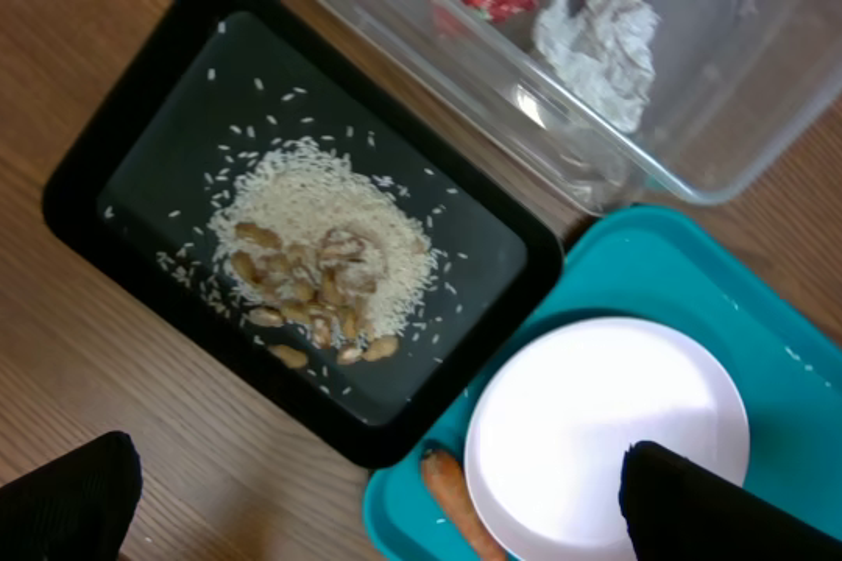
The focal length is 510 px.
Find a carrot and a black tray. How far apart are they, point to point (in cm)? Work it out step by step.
Carrot: at (445, 482), depth ≈ 33.2 cm
Black tray: at (139, 161), depth ≈ 32.6 cm
Offset across the image ≈ 28.9 cm
Depth offset = 33.2 - 32.6 = 0.6 cm
Straight-line distance = sqrt(offset across the image^2 + depth offset^2) = sqrt(28.9^2 + 0.6^2) = 28.9 cm
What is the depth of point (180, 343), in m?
0.347
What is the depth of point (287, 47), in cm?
31.4
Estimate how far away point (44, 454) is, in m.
0.360
